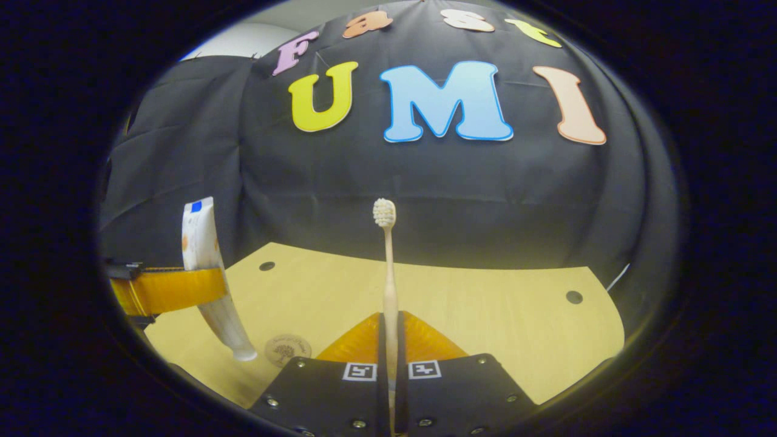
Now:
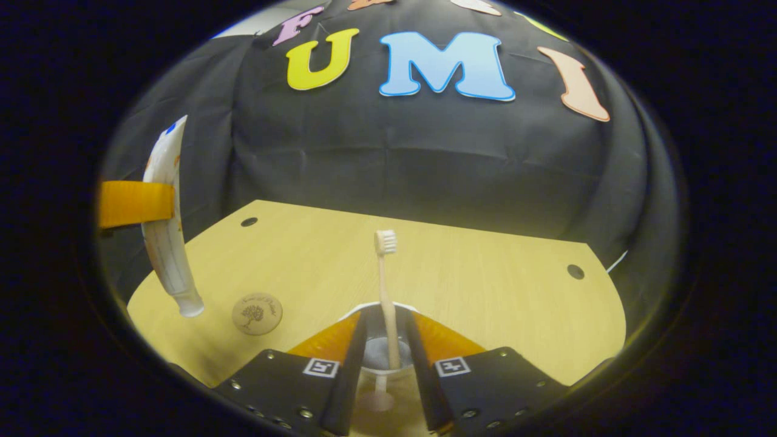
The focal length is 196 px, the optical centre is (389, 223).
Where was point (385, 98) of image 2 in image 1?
[390, 144]
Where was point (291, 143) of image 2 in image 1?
[302, 187]
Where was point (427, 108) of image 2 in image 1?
[430, 154]
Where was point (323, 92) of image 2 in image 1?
[329, 135]
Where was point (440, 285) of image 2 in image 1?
[448, 325]
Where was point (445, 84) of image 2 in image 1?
[446, 127]
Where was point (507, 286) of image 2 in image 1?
[507, 321]
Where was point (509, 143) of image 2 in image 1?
[509, 185]
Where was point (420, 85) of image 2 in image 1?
[422, 130]
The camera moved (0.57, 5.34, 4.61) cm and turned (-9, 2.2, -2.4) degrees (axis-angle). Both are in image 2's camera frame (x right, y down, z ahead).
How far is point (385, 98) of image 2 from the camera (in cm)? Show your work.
Same point in image 1: (390, 144)
Lens distortion: too large to triangulate
Depth by eye ~ 43.5 cm
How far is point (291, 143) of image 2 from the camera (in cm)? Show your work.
Same point in image 1: (302, 187)
Lens distortion: too large to triangulate
Depth by eye ~ 59.0 cm
